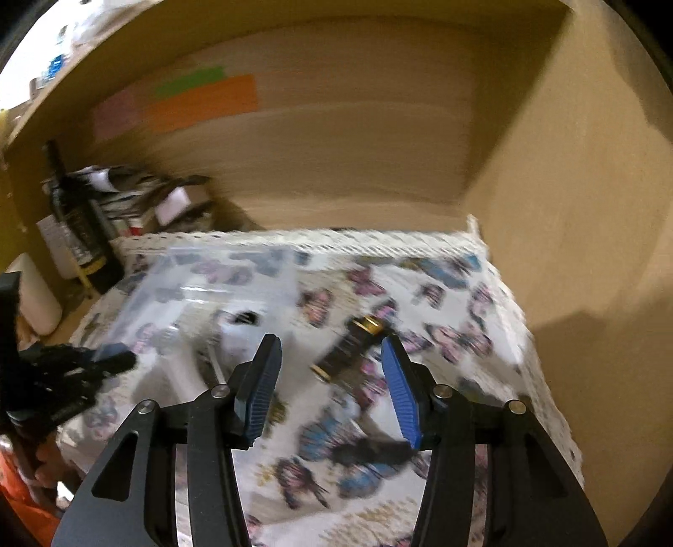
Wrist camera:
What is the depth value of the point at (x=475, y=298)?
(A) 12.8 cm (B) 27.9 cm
B
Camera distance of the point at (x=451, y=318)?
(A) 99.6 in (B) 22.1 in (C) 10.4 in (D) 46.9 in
C
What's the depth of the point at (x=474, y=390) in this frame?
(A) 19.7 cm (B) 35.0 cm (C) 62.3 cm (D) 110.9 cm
A
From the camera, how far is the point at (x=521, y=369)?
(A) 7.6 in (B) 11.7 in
A
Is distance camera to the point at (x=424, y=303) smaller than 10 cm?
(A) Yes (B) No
B
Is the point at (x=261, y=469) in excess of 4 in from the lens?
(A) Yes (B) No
A
